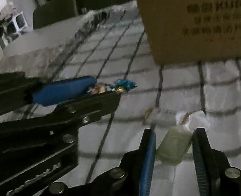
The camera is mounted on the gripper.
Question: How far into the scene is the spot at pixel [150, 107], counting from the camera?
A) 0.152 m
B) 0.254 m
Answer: B

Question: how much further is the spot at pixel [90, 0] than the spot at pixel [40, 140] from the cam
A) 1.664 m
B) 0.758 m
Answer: A

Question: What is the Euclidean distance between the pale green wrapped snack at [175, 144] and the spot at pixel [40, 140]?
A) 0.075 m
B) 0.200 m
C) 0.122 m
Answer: A

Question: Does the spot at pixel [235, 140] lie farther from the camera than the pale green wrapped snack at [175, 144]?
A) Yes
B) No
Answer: A

